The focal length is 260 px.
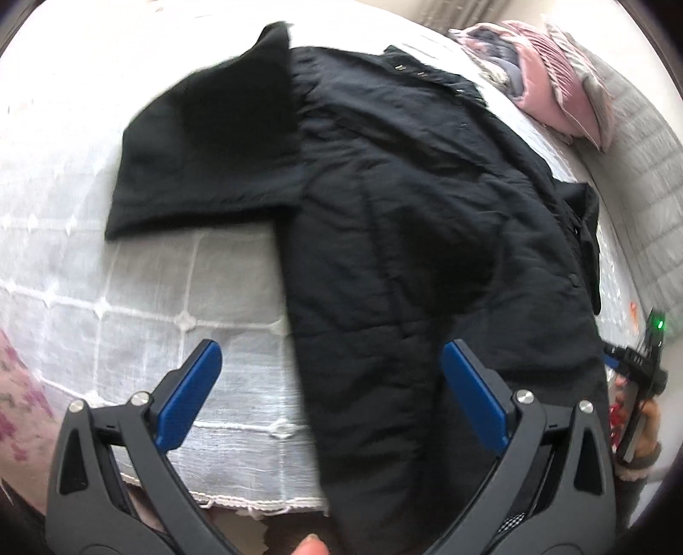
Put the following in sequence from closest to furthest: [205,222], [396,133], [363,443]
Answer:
[363,443] → [205,222] → [396,133]

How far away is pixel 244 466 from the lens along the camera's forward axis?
0.13 m

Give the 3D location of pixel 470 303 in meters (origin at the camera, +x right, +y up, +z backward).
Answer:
(0.124, -0.027, -0.207)

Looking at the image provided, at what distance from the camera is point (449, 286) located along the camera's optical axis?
0.21 meters

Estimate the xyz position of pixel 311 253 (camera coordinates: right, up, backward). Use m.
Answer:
(-0.013, 0.014, -0.185)

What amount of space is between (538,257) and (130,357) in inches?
13.25

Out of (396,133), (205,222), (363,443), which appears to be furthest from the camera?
(396,133)

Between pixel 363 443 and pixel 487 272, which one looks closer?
pixel 363 443

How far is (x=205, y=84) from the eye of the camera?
19.0 cm

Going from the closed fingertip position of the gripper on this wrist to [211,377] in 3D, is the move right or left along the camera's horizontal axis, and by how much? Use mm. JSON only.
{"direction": "left", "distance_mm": 51}

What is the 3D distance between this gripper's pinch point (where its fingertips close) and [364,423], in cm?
6.6

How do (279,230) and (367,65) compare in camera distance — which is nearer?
(279,230)

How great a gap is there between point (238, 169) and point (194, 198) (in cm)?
4.2

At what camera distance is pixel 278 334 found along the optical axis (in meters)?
0.17

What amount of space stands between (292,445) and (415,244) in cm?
17.6

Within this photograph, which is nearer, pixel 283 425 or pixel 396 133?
pixel 283 425

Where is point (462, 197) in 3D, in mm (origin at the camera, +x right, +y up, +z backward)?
(147, 84, -259)

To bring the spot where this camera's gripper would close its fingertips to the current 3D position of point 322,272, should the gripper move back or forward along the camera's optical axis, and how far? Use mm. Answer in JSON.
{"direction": "forward", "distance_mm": 51}

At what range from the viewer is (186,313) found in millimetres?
162

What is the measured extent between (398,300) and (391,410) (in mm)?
79

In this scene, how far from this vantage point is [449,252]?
20.9 centimetres

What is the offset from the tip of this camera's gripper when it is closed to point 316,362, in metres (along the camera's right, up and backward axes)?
(-0.009, -0.022, -0.029)

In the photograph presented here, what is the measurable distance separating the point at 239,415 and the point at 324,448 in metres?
0.06

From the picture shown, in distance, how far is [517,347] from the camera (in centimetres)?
13.8

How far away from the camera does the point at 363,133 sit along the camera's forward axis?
0.24 metres

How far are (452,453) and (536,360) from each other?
0.08m

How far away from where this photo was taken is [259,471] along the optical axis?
5.24 inches
